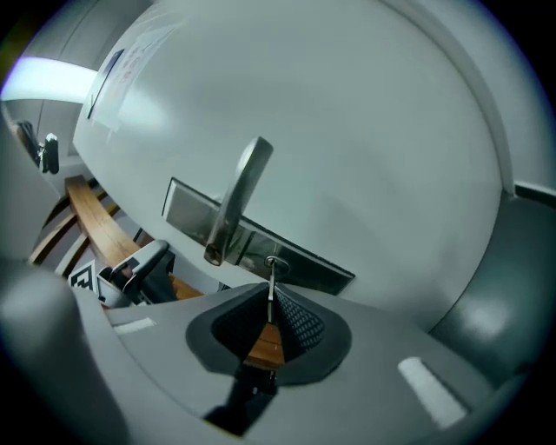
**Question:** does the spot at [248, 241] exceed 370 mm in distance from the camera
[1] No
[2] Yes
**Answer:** [1] No

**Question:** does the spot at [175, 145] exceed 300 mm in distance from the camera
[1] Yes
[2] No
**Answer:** [2] No

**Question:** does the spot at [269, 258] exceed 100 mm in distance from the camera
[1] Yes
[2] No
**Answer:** [1] Yes

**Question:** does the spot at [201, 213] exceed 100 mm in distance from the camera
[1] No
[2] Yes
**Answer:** [2] Yes

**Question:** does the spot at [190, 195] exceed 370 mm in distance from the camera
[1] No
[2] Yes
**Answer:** [1] No

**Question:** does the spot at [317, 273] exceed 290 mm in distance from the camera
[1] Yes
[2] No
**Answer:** [2] No

